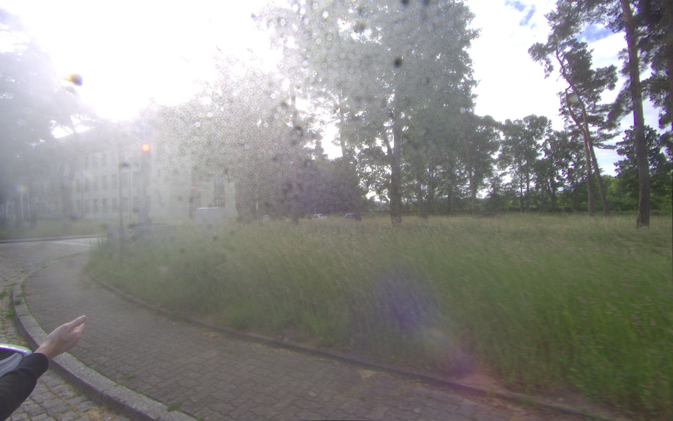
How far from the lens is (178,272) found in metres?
5.82

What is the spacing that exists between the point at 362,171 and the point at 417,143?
16.5 ft

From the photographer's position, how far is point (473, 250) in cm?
442

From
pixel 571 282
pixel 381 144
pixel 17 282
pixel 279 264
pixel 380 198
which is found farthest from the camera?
pixel 380 198

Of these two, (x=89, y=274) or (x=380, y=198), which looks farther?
(x=380, y=198)

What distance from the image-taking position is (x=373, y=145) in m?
22.7

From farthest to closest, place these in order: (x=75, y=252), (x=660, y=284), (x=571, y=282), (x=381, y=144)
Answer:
(x=381, y=144), (x=75, y=252), (x=571, y=282), (x=660, y=284)

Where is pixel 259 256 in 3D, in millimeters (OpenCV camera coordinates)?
(-1068, 521, 4731)

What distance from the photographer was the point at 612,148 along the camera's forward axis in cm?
4171

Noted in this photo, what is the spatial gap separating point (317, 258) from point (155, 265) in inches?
151

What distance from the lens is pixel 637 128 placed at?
699 inches

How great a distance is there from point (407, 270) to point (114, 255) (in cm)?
781

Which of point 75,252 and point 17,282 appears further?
point 75,252

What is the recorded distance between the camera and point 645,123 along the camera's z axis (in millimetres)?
17592

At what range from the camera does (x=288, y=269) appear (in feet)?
16.3

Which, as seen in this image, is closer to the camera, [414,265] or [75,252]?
[414,265]

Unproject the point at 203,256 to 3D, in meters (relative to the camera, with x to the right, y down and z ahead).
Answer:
(-2.10, 0.60, 5.42)

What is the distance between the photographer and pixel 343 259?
4544 millimetres

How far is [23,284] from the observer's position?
730cm

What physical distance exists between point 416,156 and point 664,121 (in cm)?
3815

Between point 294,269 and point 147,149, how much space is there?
53.3 m

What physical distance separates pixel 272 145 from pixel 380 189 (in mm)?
10631

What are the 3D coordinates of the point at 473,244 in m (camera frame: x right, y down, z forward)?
(1.60, 0.30, 4.02)
